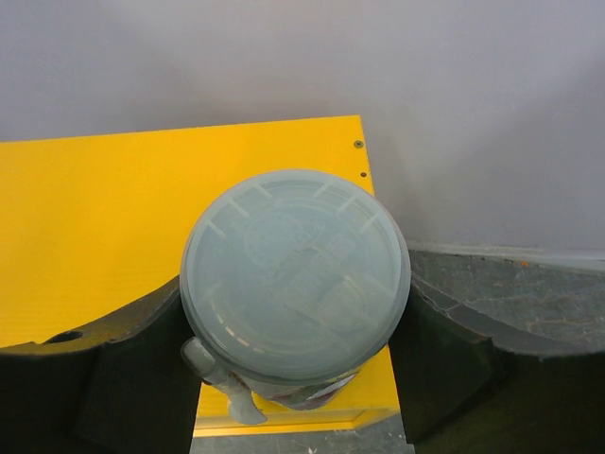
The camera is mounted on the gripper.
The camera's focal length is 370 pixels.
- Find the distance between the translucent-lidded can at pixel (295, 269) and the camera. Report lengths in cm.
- 10.5 centimetres
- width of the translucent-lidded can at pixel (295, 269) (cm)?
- 6.6 centimetres
